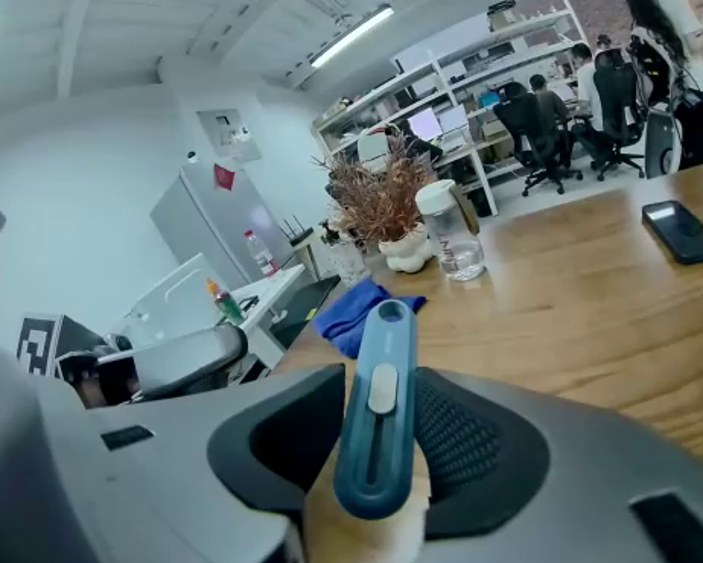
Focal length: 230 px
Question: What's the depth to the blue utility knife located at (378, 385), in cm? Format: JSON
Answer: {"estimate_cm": 10.9}

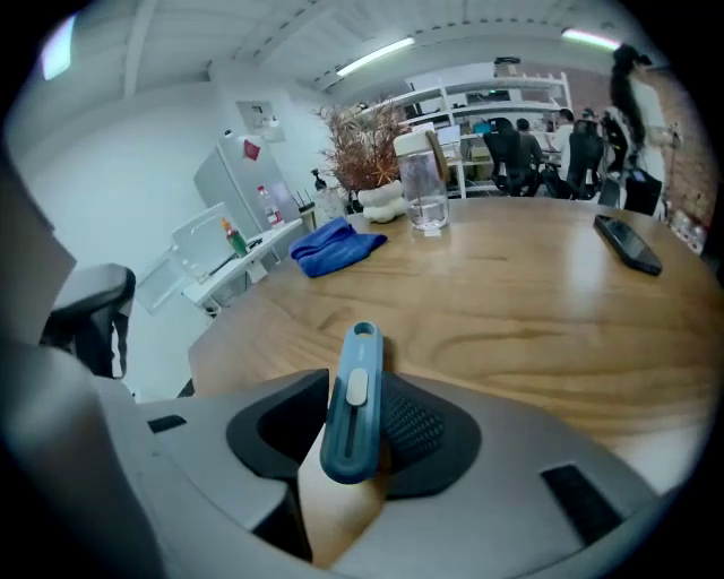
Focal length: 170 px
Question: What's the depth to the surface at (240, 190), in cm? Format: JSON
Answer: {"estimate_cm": 100.3}

